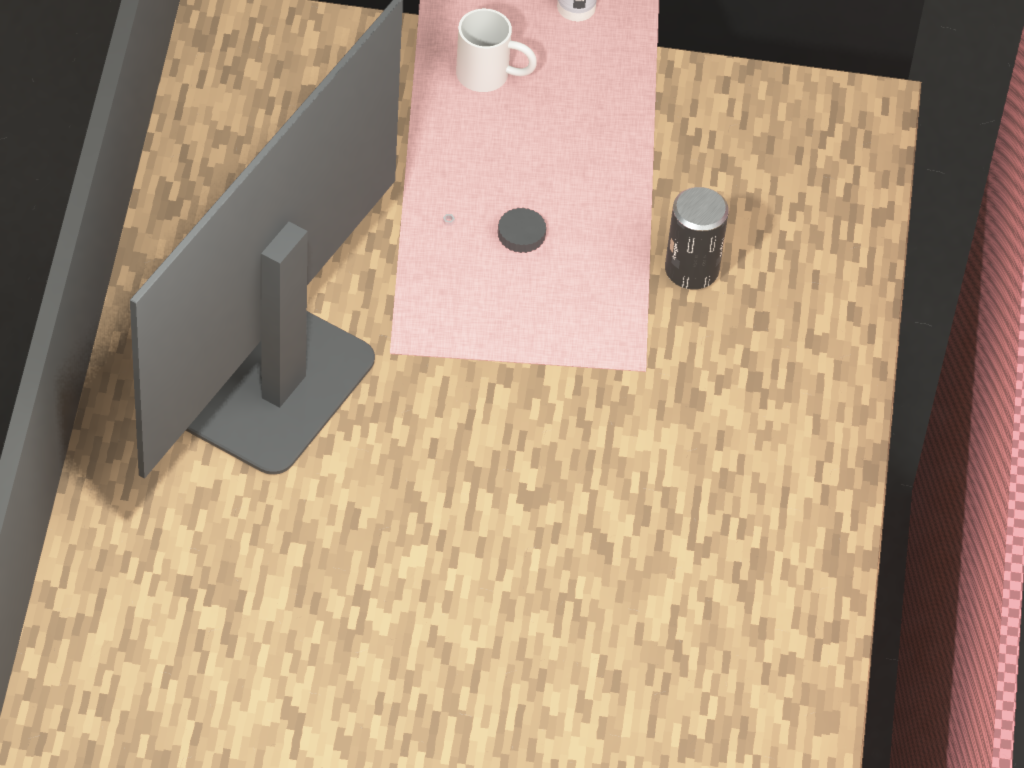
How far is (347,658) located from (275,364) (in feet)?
1.184

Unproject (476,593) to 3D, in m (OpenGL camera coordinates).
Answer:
(-0.040, -0.236, -4.196)

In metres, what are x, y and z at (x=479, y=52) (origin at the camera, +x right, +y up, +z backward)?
(-0.040, 0.407, -4.580)

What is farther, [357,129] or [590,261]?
[590,261]

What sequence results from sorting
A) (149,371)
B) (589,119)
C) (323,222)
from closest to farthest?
(149,371)
(323,222)
(589,119)

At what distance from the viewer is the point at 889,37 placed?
5.093m

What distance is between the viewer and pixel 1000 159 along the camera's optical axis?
4.674 metres

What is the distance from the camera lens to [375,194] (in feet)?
14.289

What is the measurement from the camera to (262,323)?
4214 millimetres

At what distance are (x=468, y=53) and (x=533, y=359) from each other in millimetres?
433

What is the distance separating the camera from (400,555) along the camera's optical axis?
13.851 ft

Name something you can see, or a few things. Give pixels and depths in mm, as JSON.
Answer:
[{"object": "cap", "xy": [521, 230], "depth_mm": 4491}, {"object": "can", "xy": [696, 238], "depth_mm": 4387}]

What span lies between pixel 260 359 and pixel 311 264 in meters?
0.154

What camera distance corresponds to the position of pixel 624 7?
4.736m

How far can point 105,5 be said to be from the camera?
588.1 centimetres

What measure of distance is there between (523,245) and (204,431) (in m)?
0.466

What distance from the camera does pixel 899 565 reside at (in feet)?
17.464

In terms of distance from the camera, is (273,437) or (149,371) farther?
(273,437)
